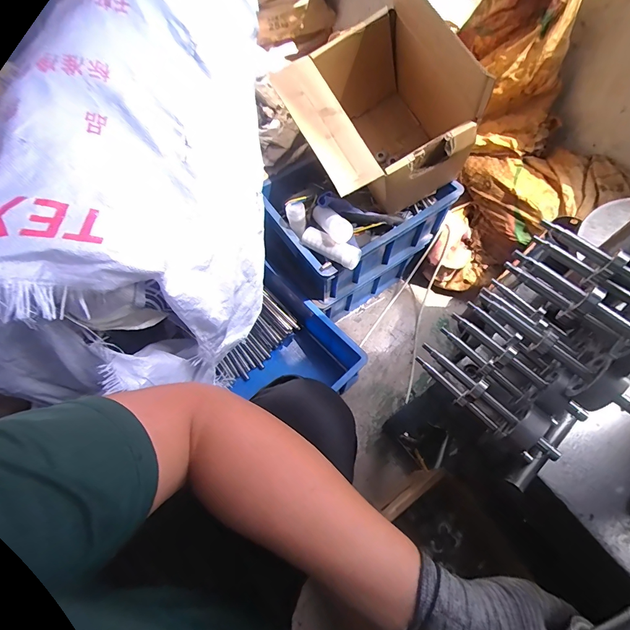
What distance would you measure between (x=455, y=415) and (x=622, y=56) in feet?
2.78

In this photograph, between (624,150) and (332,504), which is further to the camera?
(624,150)

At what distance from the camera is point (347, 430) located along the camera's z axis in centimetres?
41.8

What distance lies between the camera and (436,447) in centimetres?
81.2

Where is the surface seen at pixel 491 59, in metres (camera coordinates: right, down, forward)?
(0.382, -0.554, 0.769)

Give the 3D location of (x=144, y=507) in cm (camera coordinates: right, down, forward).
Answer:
(-12.3, 13.9, 25.9)

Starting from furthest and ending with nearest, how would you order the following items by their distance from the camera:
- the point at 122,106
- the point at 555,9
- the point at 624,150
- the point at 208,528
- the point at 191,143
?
the point at 624,150 > the point at 555,9 > the point at 191,143 > the point at 122,106 > the point at 208,528

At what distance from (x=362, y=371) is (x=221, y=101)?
701mm

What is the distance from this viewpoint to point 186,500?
1.239 feet

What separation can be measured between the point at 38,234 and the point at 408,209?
726mm

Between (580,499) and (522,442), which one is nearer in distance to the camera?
(522,442)

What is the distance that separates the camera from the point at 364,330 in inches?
38.81

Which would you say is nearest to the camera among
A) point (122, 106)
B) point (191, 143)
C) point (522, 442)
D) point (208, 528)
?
point (522, 442)

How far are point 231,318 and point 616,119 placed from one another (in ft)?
3.18

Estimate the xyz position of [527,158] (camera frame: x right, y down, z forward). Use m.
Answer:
(0.524, -0.387, 0.880)

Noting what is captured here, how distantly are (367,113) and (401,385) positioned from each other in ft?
2.27

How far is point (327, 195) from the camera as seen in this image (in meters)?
0.74

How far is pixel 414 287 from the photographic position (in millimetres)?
1027

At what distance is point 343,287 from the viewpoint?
86.5 cm

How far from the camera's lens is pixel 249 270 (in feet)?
2.11

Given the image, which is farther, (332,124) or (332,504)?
(332,124)

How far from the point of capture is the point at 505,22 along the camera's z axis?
72.7cm

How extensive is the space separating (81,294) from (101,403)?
247mm
